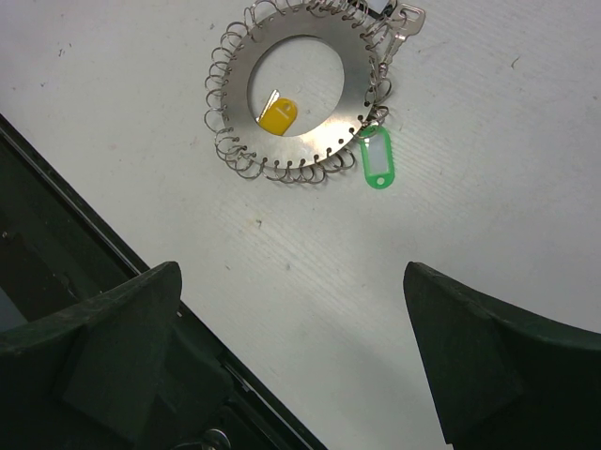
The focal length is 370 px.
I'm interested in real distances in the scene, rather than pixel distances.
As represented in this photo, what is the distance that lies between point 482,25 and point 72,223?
0.423 m

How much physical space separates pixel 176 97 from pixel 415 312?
311mm

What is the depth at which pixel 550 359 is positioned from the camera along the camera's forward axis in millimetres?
64

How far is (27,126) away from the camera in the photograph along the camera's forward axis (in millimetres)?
427

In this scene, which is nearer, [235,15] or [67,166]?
[235,15]

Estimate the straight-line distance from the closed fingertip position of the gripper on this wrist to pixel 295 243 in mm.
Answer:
156

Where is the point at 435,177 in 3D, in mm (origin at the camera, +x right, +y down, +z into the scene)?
(100, -34, 269)

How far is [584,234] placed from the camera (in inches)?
9.28

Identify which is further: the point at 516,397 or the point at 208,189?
the point at 208,189

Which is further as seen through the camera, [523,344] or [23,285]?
[23,285]

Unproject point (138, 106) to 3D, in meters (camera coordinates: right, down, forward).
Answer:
(-0.161, -0.118, 0.369)

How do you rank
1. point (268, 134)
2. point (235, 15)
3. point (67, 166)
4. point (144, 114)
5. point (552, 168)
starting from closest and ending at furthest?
point (552, 168)
point (268, 134)
point (235, 15)
point (144, 114)
point (67, 166)

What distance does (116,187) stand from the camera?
0.376 m

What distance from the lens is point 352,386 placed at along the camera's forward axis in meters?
0.285

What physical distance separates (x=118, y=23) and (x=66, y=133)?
13.1cm

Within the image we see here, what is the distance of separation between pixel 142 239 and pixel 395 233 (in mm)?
242

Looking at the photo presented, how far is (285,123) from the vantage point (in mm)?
309

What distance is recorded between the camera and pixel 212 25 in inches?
13.41

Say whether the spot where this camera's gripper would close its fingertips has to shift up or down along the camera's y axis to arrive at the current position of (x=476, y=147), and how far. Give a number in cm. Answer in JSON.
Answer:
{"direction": "up", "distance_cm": 7.3}

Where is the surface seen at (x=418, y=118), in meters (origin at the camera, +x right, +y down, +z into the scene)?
(0.089, -0.078, 0.274)

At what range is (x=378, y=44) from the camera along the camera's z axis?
28.6cm

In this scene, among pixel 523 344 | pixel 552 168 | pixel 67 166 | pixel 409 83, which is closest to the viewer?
pixel 523 344

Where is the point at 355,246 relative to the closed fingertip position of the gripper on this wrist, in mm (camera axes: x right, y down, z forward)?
(47, -1, 139)

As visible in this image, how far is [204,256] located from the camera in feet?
1.103

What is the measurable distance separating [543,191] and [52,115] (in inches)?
19.04

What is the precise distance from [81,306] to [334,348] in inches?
8.86

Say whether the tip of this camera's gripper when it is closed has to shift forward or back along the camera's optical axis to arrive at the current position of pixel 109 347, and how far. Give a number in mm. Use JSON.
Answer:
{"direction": "back", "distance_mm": 57}
